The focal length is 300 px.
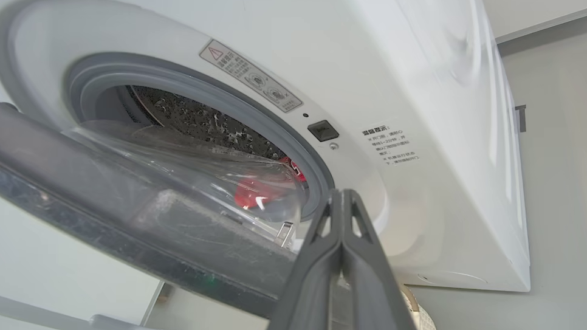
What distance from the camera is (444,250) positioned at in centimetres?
35.3

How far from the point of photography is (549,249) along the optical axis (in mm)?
439

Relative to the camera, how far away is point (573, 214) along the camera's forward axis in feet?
1.466

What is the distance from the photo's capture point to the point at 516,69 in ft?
2.411

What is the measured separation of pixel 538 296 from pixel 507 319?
0.062 metres

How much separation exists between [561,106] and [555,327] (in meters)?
0.474

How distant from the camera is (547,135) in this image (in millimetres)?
568

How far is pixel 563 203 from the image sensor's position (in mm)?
468

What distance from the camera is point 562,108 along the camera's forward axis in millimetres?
582

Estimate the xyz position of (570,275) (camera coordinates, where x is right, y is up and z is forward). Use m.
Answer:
(0.437, -0.172, 0.397)

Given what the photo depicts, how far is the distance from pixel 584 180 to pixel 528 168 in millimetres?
98

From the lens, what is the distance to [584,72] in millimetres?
602

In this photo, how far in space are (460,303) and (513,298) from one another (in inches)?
3.39

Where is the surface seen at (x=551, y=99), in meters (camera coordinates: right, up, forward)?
(0.579, 0.151, 0.610)

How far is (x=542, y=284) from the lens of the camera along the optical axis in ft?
1.360

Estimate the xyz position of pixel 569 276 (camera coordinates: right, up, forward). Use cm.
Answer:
(43.5, -17.3, 39.7)
